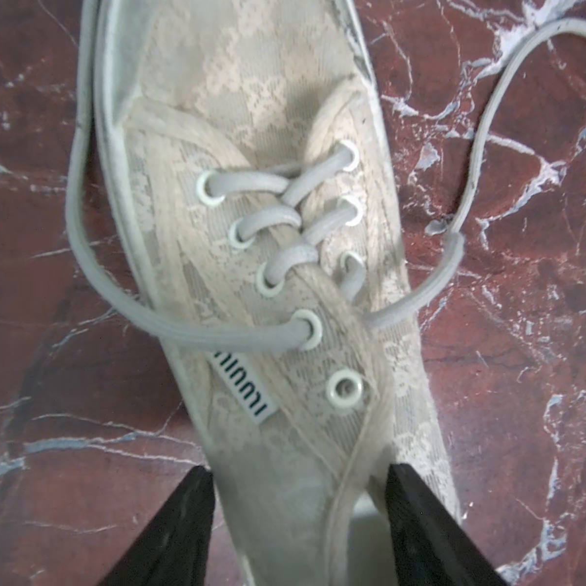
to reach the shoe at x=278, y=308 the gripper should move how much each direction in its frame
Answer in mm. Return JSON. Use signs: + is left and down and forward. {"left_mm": 5, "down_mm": -47, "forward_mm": 9}
